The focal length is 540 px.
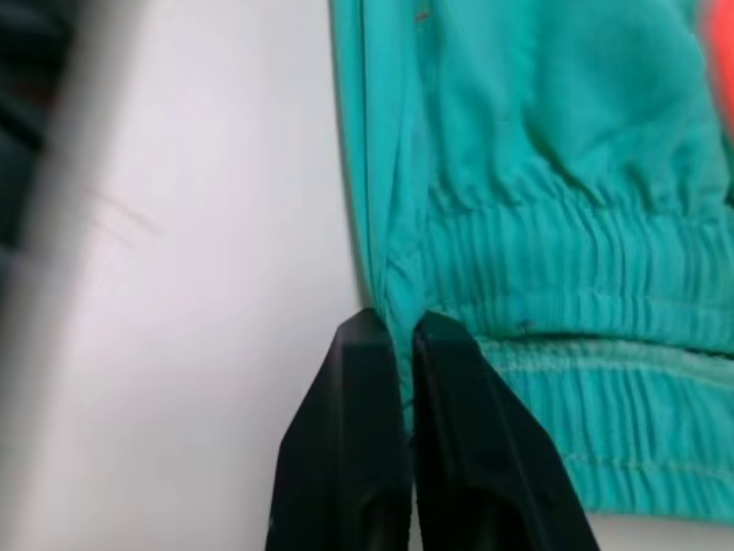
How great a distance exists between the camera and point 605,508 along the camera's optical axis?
0.289 ft

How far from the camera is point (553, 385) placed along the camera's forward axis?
3.73 inches

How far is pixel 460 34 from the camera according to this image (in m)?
0.11

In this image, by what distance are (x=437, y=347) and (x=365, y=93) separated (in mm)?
52

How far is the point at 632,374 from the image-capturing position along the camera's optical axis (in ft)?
0.31

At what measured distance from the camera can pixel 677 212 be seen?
106 millimetres

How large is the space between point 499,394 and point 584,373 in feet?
0.10

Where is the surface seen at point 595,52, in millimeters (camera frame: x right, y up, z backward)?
(47, 45, -111)

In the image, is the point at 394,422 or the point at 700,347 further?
the point at 700,347

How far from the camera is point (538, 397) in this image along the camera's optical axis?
0.310 feet

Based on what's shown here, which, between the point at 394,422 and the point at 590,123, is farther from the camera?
the point at 590,123

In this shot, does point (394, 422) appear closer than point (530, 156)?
Yes

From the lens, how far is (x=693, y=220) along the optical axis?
0.11m

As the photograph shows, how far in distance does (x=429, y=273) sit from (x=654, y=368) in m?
0.04

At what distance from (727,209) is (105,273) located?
12.1 cm

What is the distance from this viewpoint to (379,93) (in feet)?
0.34

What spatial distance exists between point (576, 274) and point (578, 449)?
3.0 centimetres

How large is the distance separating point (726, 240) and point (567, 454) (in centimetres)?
5.3

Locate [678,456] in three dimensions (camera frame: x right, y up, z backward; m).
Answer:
(0.052, -0.030, -0.091)

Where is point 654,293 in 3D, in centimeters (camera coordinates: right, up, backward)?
(5.2, -0.3, -10.0)

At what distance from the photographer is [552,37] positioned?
0.369ft
